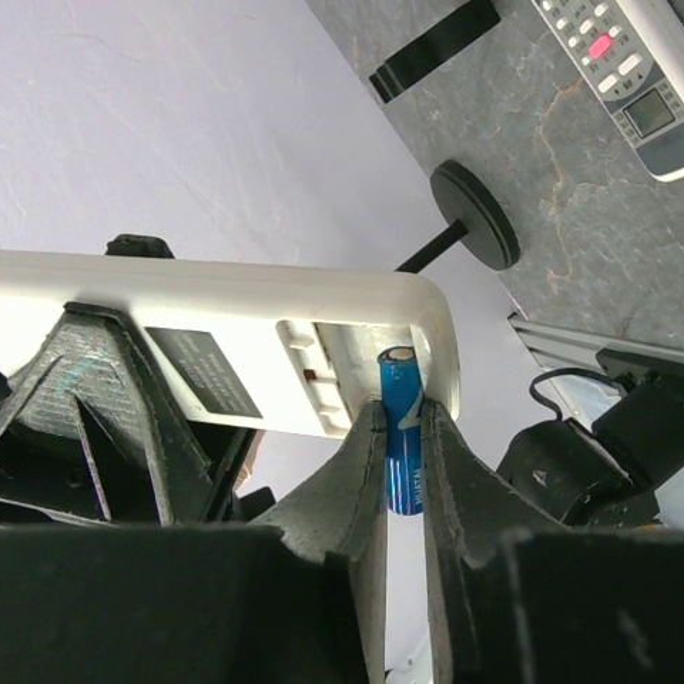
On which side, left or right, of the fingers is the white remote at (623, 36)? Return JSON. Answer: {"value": "right"}
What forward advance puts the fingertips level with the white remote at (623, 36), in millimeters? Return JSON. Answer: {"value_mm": 161}
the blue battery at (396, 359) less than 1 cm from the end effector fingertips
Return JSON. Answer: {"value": false}
